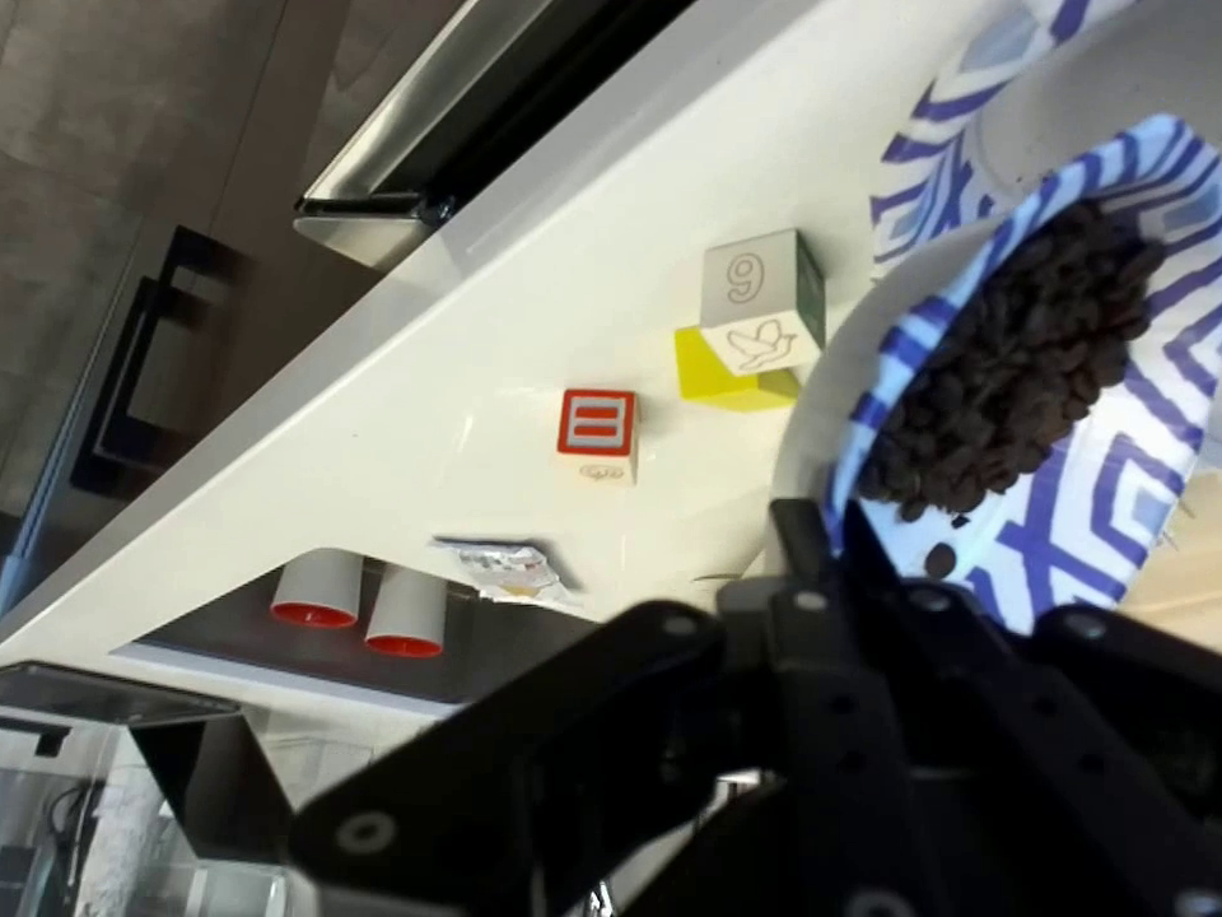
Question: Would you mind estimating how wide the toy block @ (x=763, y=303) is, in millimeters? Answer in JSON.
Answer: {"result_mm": 39}

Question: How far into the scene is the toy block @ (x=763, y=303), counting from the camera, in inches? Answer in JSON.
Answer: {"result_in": 10.7}

